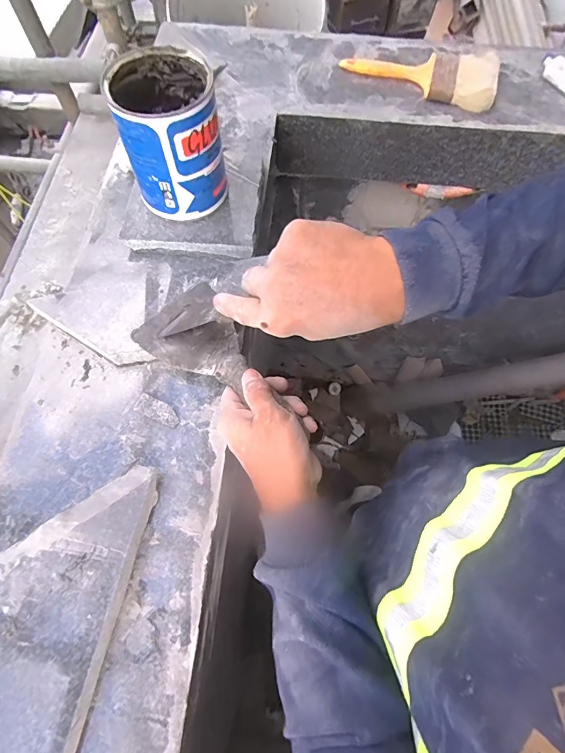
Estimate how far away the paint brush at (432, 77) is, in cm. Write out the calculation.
Edges: (338, 66), (499, 62)
Actual size across the view ≈ 23.8 cm
Size in pixels = √((499 − 338)² + (66 − 62)²) = 161 px
Focal length ≈ 380 px
Distance from the camera = focal length × actual size / size in pixels = 380 × 23.8 / 161 = 56.2 cm
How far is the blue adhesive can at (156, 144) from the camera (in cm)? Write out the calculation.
Edges: (155, 46), (177, 221)
Actual size across the view ≈ 18.7 cm
Size in pixels = √((177 − 155)² + (221 − 46)²) = 176 px
Distance from the camera = focal length × actual size / size in pixels = 380 × 18.7 / 176 = 40.4 cm
